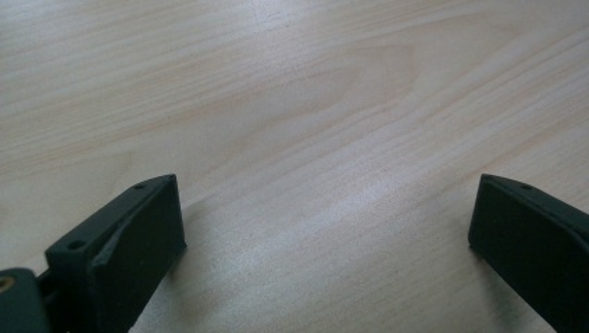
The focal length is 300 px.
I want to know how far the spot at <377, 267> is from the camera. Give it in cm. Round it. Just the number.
9

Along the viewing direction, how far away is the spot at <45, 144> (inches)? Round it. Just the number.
4

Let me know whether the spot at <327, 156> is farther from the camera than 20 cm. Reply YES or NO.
NO

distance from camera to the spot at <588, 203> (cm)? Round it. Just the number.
10

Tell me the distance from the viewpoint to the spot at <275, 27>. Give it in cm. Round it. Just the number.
13

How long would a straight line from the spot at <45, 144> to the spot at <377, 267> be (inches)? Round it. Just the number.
5

